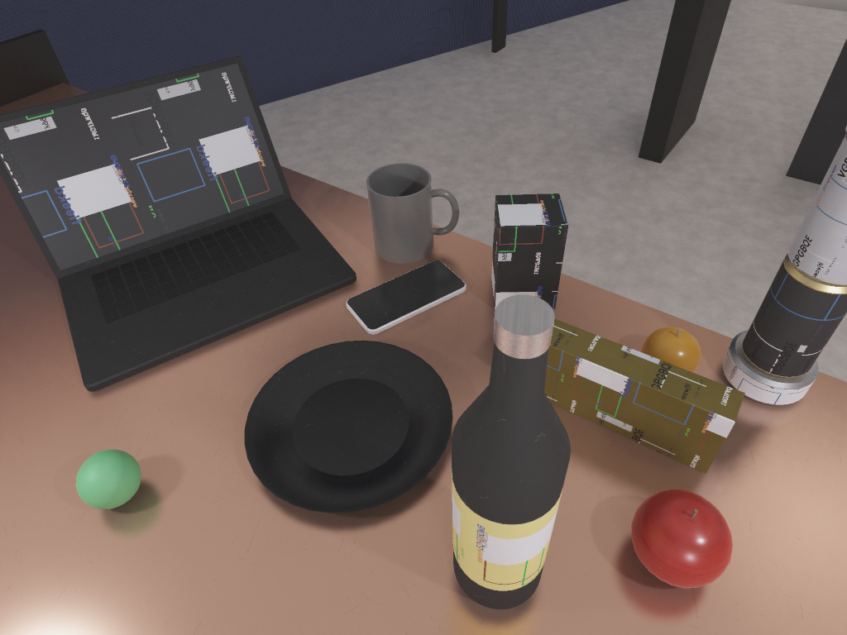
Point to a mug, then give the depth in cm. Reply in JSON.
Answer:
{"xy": [404, 215], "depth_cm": 74.9}

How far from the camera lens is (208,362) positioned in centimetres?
68.7

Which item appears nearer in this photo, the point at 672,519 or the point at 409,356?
the point at 672,519

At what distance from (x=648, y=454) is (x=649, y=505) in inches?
4.23

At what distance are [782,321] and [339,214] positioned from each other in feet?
1.989

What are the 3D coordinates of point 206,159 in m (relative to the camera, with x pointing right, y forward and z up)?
(-0.316, 0.845, 0.231)

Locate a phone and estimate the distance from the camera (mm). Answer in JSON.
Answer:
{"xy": [404, 296], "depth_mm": 743}

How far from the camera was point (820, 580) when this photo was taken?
0.482m

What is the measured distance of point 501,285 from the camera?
700 mm

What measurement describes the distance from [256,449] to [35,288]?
46.3cm

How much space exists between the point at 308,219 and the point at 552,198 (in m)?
0.377

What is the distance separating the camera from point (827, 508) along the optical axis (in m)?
0.526

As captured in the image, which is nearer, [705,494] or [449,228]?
[705,494]

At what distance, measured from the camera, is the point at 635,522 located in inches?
18.90

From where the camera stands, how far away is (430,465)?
556mm

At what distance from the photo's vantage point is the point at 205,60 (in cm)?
283.4

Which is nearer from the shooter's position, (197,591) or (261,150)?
(197,591)

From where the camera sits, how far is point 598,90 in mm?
3062

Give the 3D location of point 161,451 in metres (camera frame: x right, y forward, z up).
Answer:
(-0.271, 0.601, -0.138)
